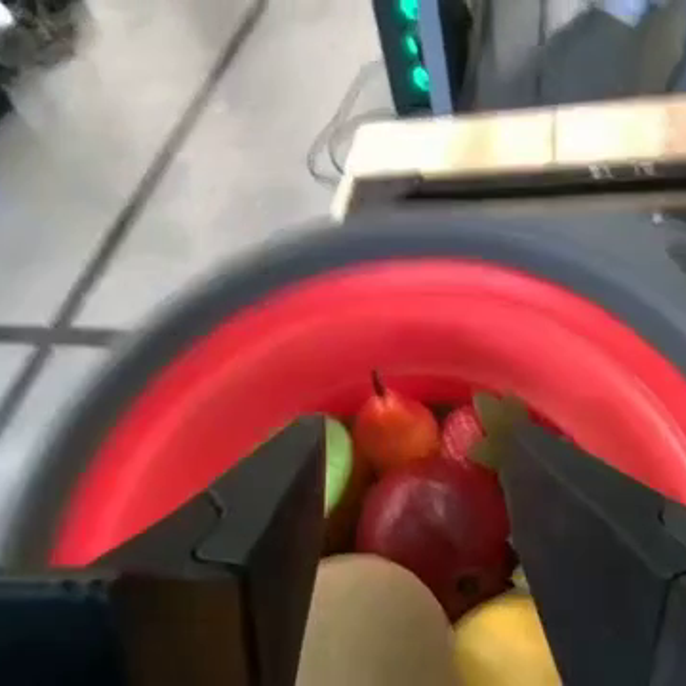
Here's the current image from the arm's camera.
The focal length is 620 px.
Prompt: If you scanned the image starting at its left edge, which would you reach last, the lemon at (502,645) or the small orange fruit at (395,429)?
Response: the lemon

Prompt: From the camera's viewpoint, should the small orange fruit at (395,429) be moved right or left to close the sideways gap to the lemon at (502,645)?
Response: right

Prompt: In pixel coordinates where y counts downward from the top row, which of the lemon at (502,645) or the dark-red plum at (429,524) has the larger y value?
Response: the lemon

Prompt: Printing this photo line by line beginning at the top, would the lemon at (502,645) start printing later than the small orange fruit at (395,429)?
Response: yes

